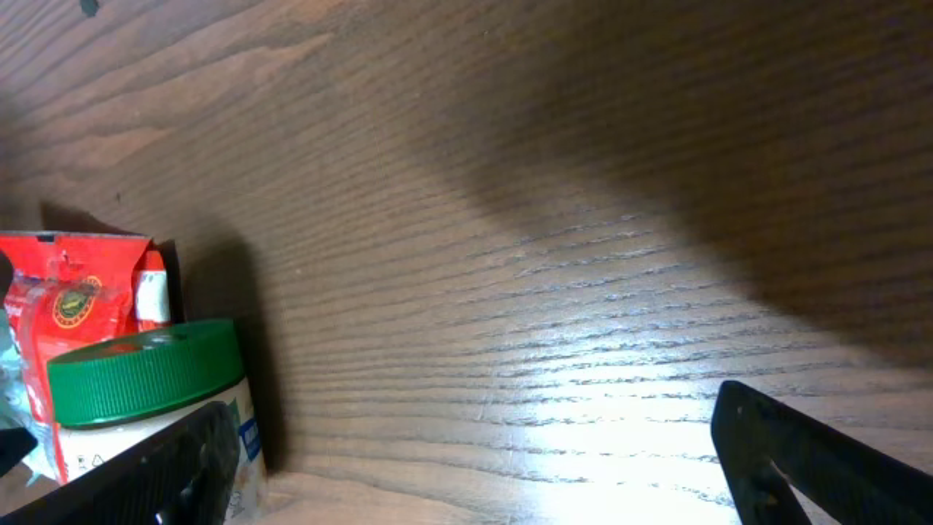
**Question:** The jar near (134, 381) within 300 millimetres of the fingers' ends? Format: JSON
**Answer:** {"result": true}

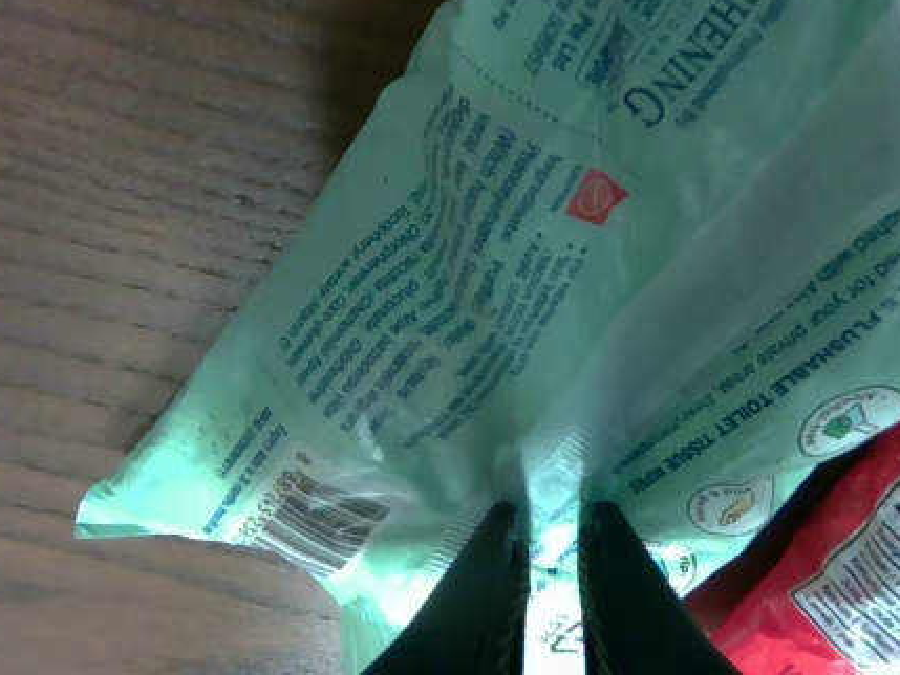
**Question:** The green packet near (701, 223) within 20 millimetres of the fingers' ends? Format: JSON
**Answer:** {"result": false}

